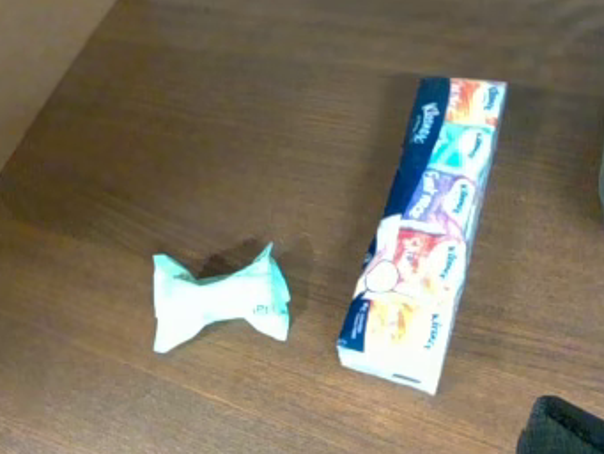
> To slide the colourful long box at column 394, row 339 to the nearest side edge of the photo, which way should it move, right or left?
(A) left
(B) right
(B)
> Would the colourful long box at column 394, row 339 survive a crop that discards the left half of the image?
(A) no
(B) yes
(B)
